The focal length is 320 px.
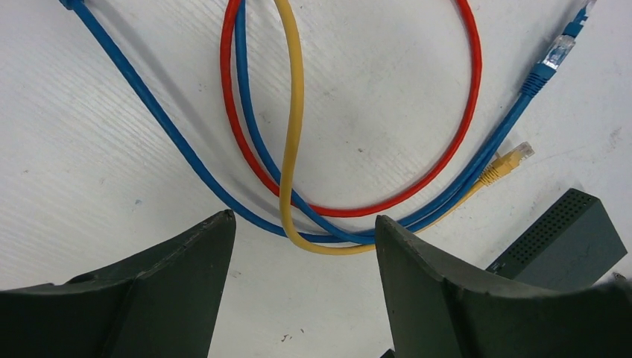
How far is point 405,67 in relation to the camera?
0.22 meters

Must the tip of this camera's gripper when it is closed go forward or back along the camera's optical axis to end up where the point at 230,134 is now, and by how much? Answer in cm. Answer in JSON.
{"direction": "forward", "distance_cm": 5.7}

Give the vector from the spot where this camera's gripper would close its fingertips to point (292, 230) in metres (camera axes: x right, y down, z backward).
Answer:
(-0.010, 0.015, -0.072)

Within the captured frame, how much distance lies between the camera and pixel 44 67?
0.17 m

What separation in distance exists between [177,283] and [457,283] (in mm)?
73

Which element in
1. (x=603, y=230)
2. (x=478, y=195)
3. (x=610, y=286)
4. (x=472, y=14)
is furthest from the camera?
(x=603, y=230)

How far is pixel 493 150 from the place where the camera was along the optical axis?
0.840 feet

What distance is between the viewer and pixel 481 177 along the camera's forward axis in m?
0.26

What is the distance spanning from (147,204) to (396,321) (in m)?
0.17

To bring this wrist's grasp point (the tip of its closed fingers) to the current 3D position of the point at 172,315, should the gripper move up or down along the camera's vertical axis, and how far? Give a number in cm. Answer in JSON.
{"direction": "down", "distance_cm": 2.0}

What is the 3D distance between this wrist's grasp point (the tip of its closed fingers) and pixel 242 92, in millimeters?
94

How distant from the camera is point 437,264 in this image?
0.282 ft

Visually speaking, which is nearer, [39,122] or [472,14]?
[39,122]

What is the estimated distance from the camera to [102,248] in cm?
21.2

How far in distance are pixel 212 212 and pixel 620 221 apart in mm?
418

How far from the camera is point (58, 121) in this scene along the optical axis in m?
0.18

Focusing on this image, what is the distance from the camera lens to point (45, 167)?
0.612ft

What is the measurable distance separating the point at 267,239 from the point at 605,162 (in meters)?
0.33

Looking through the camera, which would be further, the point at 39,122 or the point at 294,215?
the point at 294,215

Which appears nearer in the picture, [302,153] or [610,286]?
[610,286]

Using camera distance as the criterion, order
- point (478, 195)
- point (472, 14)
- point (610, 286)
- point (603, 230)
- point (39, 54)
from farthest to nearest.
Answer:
1. point (603, 230)
2. point (478, 195)
3. point (472, 14)
4. point (39, 54)
5. point (610, 286)

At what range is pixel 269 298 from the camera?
0.857ft

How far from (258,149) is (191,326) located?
0.13 m

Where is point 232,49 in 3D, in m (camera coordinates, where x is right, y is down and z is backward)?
(-0.048, -0.079, -0.190)

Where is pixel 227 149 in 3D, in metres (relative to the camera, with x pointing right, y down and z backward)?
(-0.056, -0.022, -0.210)

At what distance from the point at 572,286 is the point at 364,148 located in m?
0.27

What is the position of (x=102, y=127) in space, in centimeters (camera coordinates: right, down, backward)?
(-12.4, -3.3, -18.7)
